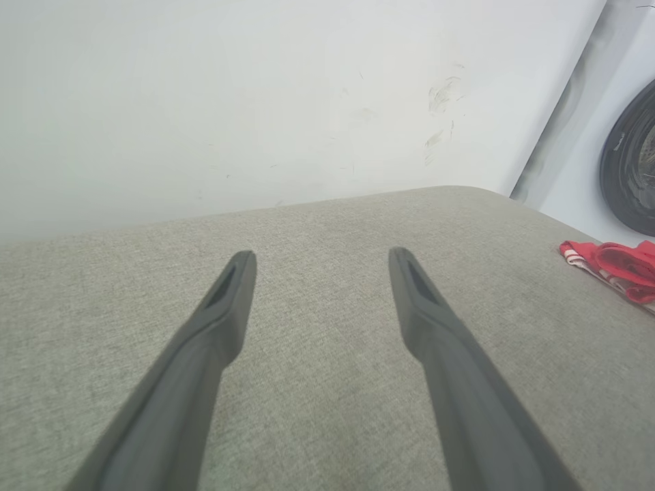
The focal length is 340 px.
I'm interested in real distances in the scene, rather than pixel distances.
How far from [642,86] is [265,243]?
0.897m

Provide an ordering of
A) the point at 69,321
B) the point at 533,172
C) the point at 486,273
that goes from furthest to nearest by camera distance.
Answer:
the point at 533,172 > the point at 486,273 > the point at 69,321

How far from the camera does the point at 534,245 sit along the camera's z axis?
357 millimetres

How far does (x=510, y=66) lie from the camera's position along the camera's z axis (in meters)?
0.689

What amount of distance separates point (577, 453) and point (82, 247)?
12.69 inches

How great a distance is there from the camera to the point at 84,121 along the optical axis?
34.8 cm

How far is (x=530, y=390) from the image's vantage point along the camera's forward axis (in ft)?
0.608

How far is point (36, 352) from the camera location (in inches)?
6.24

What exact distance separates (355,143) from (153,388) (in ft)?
1.840

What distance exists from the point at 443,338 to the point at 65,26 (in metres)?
0.415

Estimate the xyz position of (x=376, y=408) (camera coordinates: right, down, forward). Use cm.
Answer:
(2.3, 7.7, 16.0)

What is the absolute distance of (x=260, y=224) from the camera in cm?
30.4

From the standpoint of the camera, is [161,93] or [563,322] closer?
[563,322]

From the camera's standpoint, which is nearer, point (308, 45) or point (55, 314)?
point (55, 314)

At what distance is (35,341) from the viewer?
16.3cm

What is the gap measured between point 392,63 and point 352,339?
1.627 feet

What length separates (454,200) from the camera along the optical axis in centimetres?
44.7

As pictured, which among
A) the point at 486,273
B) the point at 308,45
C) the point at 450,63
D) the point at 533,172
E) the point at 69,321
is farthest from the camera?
the point at 533,172

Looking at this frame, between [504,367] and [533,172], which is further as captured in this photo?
[533,172]

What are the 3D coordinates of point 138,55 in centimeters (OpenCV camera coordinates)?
(-19.8, -19.9, 34.3)

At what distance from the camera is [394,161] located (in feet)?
2.164

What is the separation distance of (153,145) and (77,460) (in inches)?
14.13

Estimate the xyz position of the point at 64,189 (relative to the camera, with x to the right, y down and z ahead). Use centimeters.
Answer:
(-29.1, -6.2, 37.1)
